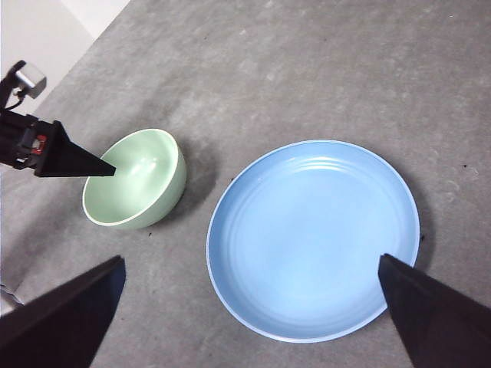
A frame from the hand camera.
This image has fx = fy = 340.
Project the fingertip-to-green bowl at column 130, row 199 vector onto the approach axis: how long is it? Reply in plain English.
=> 12.6 inches along the approach axis.
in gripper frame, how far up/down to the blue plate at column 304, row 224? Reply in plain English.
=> Move the gripper 3.6 inches down.
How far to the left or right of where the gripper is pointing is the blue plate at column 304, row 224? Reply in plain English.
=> 2.0 inches to the right, more or less.
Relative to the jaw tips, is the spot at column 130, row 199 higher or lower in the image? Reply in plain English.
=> In the image, the spot at column 130, row 199 appears higher than the jaw tips.
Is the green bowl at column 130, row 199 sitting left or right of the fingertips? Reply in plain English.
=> From what I can see, left.
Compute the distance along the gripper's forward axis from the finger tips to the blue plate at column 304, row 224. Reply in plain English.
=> Estimated 8.0 inches.
